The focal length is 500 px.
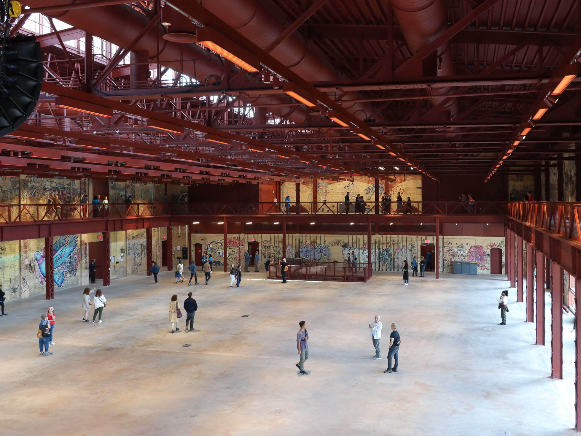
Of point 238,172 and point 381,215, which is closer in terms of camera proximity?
point 238,172

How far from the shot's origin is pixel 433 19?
711 centimetres

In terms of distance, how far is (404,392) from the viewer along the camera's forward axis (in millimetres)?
12609

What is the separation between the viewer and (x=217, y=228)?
1594 inches

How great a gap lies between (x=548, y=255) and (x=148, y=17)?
38.0 ft

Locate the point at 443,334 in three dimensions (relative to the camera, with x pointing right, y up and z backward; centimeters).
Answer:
(568, -431, -1839)

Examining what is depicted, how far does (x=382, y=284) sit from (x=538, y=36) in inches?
915

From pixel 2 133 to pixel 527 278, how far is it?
64.8 feet

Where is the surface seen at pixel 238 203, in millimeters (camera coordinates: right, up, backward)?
(-3952, 1098, -37458)

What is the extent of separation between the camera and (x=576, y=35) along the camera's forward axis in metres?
8.52

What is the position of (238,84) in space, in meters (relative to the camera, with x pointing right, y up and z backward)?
(-0.94, 2.39, -8.88)

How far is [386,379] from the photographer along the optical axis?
44.6 ft

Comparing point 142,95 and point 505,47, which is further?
point 505,47

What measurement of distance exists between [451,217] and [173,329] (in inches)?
833

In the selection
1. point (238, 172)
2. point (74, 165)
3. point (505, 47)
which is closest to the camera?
point (505, 47)

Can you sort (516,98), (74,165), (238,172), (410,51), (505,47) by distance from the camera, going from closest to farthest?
(410,51) < (505,47) < (516,98) < (74,165) < (238,172)

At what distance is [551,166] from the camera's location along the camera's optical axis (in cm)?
2921

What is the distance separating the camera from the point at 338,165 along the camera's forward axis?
2552 cm

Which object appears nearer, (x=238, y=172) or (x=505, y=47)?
(x=505, y=47)

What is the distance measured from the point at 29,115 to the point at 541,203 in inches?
561

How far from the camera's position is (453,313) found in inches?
872

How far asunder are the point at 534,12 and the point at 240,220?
98.4ft

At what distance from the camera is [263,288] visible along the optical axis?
30167 mm
